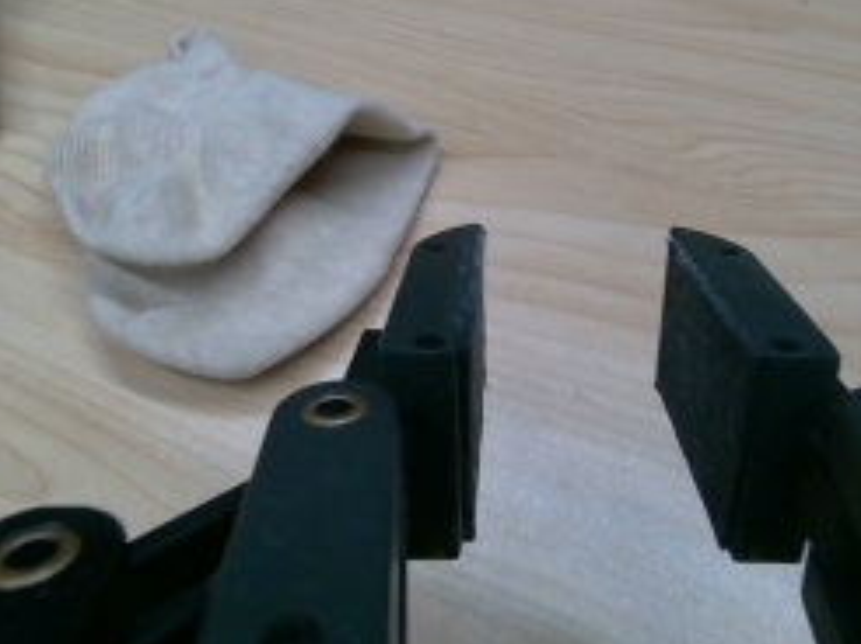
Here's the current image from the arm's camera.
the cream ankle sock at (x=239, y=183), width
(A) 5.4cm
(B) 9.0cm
(B)
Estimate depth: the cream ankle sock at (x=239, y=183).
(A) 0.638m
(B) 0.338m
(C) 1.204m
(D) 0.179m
(D)
